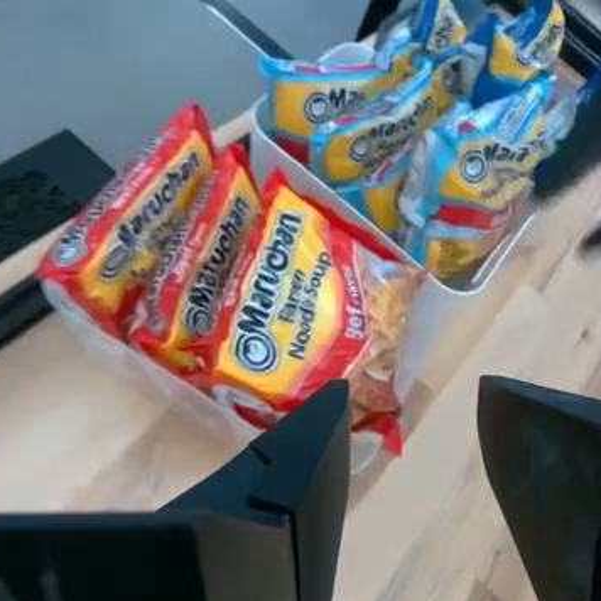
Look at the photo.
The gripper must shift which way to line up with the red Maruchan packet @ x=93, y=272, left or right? left
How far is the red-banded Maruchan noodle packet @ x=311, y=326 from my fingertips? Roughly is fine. approx. 17cm
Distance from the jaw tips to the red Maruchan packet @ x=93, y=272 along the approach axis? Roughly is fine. approx. 15cm
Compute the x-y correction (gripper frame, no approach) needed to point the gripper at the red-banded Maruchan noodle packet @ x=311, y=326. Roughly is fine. left: 4cm and down: 5cm
